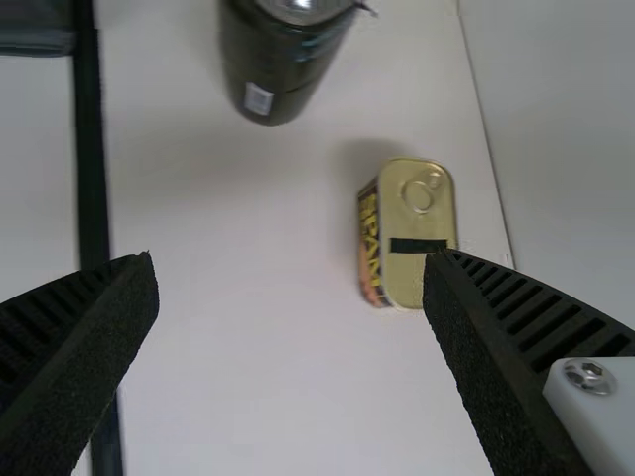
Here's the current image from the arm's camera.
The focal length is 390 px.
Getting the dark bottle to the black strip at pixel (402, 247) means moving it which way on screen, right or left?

Right

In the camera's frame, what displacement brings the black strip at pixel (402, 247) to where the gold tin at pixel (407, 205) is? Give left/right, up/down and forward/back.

0.2 in right, 1.1 in up, 0.2 in forward

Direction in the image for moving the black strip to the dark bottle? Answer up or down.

Up

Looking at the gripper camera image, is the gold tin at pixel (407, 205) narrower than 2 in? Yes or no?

No

